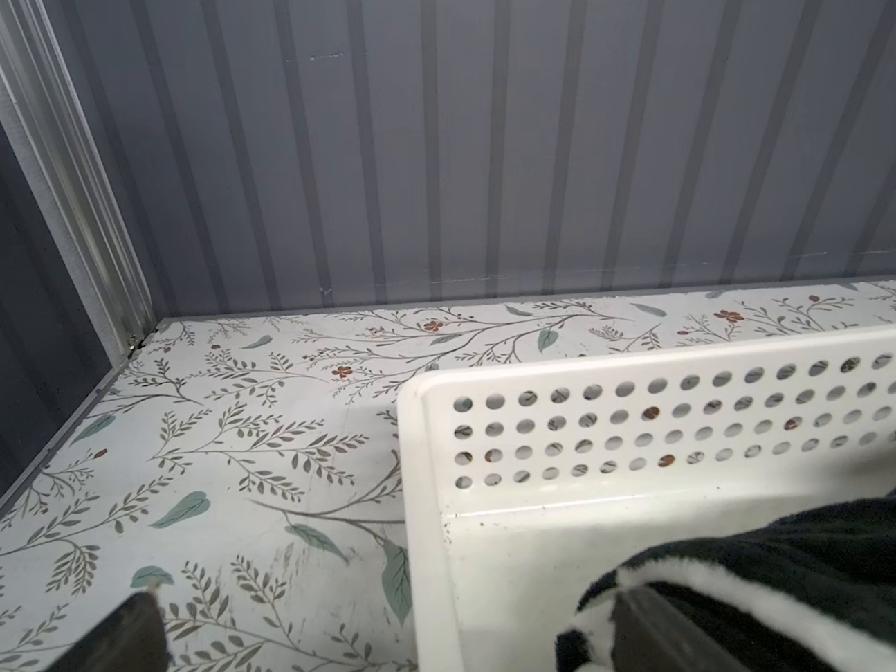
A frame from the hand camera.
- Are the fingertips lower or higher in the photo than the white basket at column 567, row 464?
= lower
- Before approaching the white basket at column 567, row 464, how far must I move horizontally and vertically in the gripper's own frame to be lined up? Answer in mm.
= right: 86, down: 55
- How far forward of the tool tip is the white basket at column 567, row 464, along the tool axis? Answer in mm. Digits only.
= 109
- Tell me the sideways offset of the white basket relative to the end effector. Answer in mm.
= right: 86
